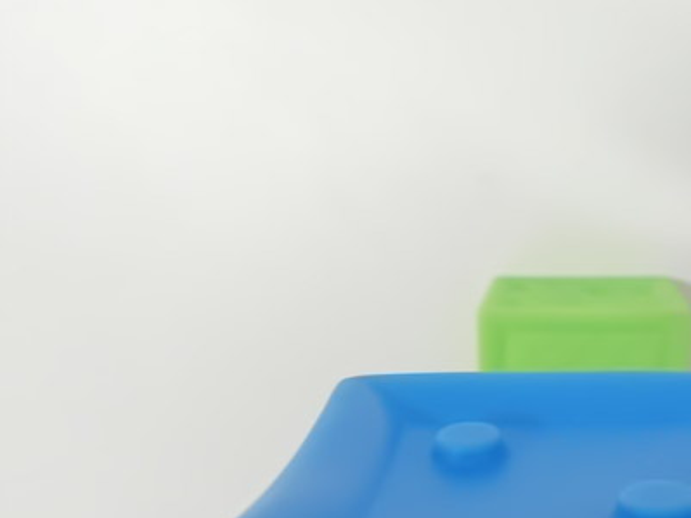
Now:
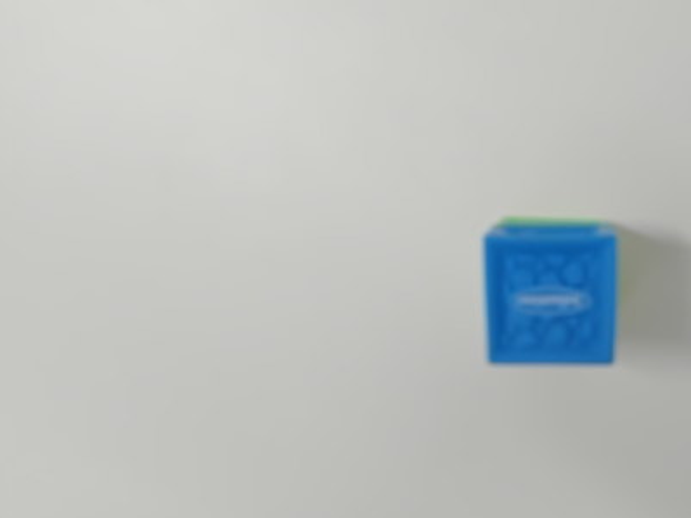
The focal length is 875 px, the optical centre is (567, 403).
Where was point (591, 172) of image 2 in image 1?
[646, 198]
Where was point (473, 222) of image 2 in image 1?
[448, 287]
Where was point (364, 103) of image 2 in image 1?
[251, 90]
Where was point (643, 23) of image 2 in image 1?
out of view
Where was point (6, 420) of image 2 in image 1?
out of view
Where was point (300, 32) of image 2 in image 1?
out of view
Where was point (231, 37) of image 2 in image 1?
out of view
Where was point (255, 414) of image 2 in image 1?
out of view
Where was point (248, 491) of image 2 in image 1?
out of view
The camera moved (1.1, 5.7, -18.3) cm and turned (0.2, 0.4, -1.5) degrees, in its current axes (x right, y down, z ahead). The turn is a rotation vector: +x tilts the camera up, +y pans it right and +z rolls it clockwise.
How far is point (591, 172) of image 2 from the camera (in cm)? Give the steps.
Same point in image 1: (646, 198)
Lens distortion: small
With the camera's turn undone = (646, 198) rotated by (-0.2, -0.4, 1.5) degrees = (645, 203)
Shift in x = 645 − 591 = 54 px
Pixels from centre = 645 − 567 = 78 px
Depth = (focal length × move right − pixels from centre × move ahead) / shift = (875 × 1.1 − 78 × (-18.3)) / 54 = (962.5 − (-1427.4)) / 54 = 2389.9 / 54 = 44.3 cm
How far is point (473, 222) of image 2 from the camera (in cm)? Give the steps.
Same point in image 1: (448, 287)
Lens distortion: small
With the camera's turn undone = (448, 287) rotated by (-0.2, -0.4, 1.5) degrees = (445, 287)
Shift in y = 287 − 222 = 65 px
Pixels from centre = 287 − 403 = -116 px
Depth = (focal length × move down − pixels from centre × move ahead) / shift = (875 × 5.7 − (-116) × (-18.3)) / 65 = (4987.5 − 2122.8) / 65 = 2864.7 / 65 = 44.1 cm
